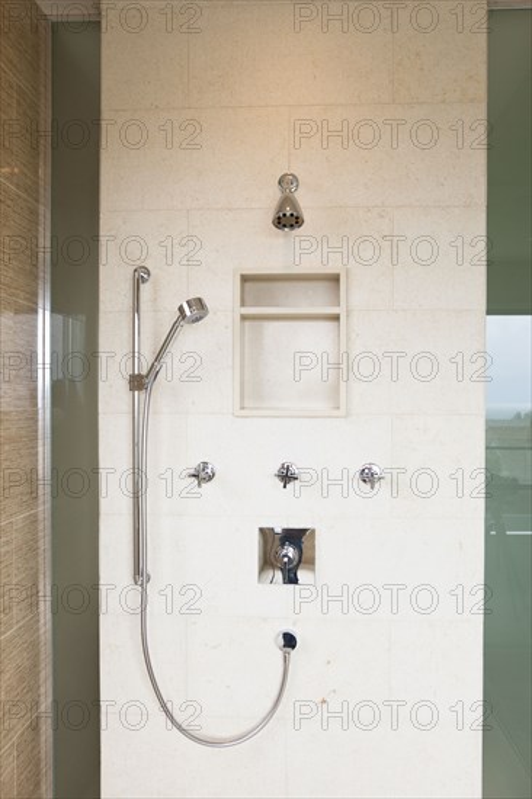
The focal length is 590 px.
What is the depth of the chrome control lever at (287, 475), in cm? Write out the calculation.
Edges: (281, 463), (293, 482)
Actual size ≈ 6.0 cm
Apparent size = √((293 - 281)² + (482 - 463)²) = 22 px
Distance from the camera = focal length · actual size / apparent size = 590 · 6.0 / 22 = 160.9 cm
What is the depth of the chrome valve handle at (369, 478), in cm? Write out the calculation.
Edges: (361, 467), (379, 483)
Actual size ≈ 6.2 cm
Apparent size = √((379 - 361)² + (483 - 467)²) = 24 px
Distance from the camera = focal length · actual size / apparent size = 590 · 6.2 / 24 = 152.4 cm
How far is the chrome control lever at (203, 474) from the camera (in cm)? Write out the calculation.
Edges: (196, 484), (214, 466)
Actual size ≈ 6.7 cm
Apparent size = √((214 - 196)² + (484 - 466)²) = 25 px
Distance from the camera = focal length · actual size / apparent size = 590 · 6.7 / 25 = 158.1 cm
